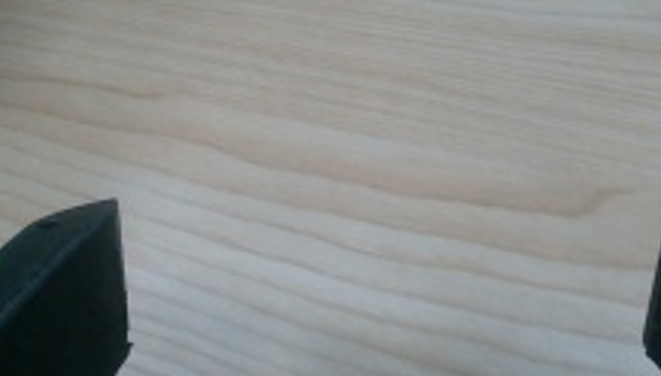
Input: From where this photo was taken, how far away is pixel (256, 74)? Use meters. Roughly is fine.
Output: 0.21 meters
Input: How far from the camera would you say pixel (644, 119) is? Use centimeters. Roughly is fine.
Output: 19 centimeters
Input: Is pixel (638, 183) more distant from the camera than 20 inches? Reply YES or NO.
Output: NO
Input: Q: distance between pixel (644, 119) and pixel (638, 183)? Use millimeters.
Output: 26 millimeters
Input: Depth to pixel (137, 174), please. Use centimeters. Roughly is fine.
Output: 18 centimeters
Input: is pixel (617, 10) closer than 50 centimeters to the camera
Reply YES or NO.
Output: YES
